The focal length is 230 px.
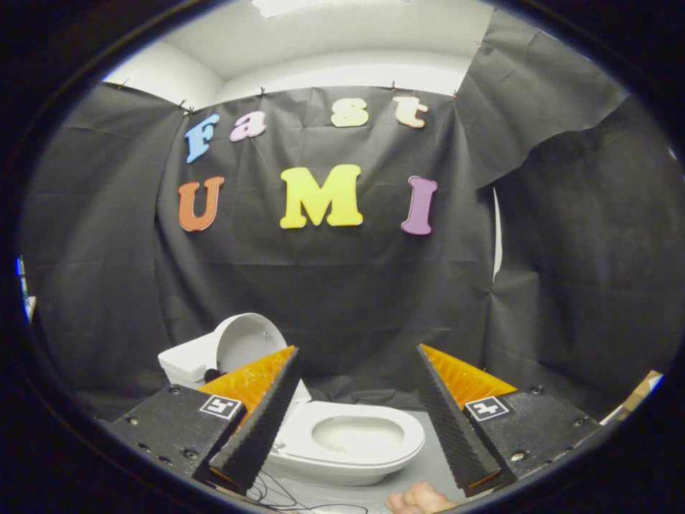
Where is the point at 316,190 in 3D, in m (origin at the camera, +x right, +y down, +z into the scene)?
(-0.127, -0.358, 1.047)

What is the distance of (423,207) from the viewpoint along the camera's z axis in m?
0.999

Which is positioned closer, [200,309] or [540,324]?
[540,324]

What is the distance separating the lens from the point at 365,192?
1.038m

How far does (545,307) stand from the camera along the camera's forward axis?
0.491m

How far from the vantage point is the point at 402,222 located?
1.037 meters

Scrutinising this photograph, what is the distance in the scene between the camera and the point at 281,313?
1.147 meters

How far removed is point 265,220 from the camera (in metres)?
1.097

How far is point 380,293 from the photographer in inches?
43.60

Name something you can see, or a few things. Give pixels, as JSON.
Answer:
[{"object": "small white toilet", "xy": [356, 442]}, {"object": "white tank", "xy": [184, 360]}]

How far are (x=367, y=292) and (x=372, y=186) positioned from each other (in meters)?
0.584

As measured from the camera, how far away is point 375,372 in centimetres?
113.4

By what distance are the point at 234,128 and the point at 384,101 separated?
0.901 m

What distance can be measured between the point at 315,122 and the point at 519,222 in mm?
1120

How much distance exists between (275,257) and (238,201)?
0.402 meters

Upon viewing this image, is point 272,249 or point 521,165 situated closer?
point 521,165

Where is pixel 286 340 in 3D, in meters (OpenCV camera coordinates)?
(-0.315, 0.522, 1.159)
